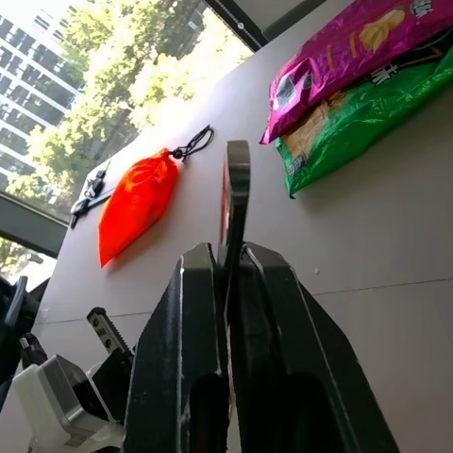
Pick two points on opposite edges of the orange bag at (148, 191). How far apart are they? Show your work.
Real span ≈ 7.9 cm
Endpoints: (125, 175), (167, 205)
Apparent span = √((167 − 125)² + (205 − 175)²) = 52 px
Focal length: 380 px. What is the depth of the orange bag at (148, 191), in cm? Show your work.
Distance from the camera = focal length × real span ÷ apparent span = 380 × 7.9 ÷ 52 = 57.7 cm
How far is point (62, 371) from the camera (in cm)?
21.1
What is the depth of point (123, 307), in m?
0.545
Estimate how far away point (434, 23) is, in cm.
28.4
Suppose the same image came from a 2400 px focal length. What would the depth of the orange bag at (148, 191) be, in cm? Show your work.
Distance from the camera = focal length × real span ÷ apparent span = 2400 × 7.9 ÷ 52 = 364.6 cm
